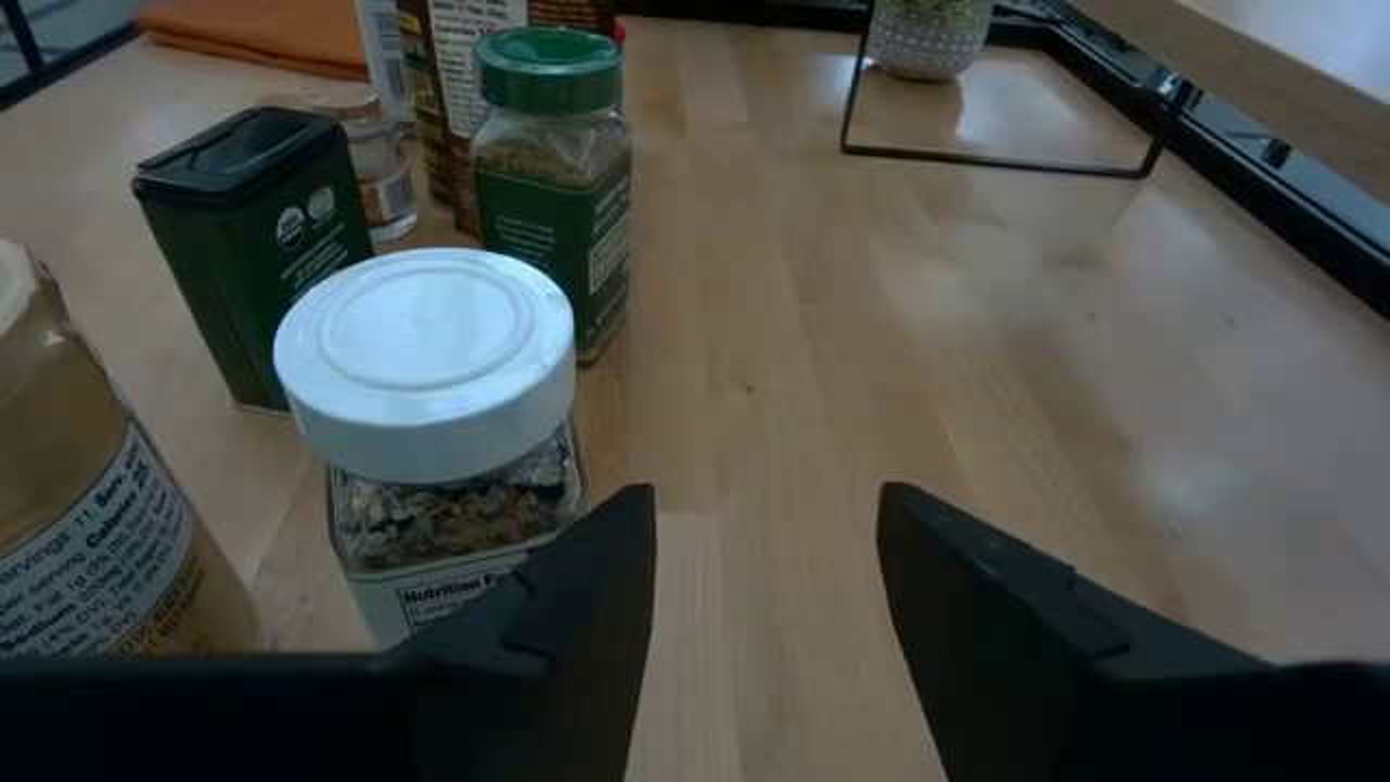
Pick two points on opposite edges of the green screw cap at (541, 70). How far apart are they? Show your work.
True span ≈ 4.2 cm
Opposite edges: (478, 70), (620, 70)
Span in the image = 620 − 478 = 142 px
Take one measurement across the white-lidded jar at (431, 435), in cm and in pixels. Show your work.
True span ≈ 3.8 cm
Opposite edges: (327, 470), (573, 389)
Span in the image = √((573 − 327)² + (470 − 389)²) = 259 px
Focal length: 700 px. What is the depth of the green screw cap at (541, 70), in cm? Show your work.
Depth = focal length × true span ÷ span in the image = 700 × 4.2 ÷ 142 = 20.7 cm
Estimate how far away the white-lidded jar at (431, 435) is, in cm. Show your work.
Depth = focal length × true span ÷ span in the image = 700 × 3.8 ÷ 259 = 10.3 cm
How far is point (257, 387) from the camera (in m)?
0.23
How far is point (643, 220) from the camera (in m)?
0.35
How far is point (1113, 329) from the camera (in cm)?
32.3
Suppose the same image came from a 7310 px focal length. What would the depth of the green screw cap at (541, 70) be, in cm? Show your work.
Depth = focal length × true span ÷ span in the image = 7310 × 4.2 ÷ 142 = 216.2 cm
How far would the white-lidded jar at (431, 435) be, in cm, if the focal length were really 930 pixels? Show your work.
Depth = focal length × true span ÷ span in the image = 930 × 3.8 ÷ 259 = 13.6 cm
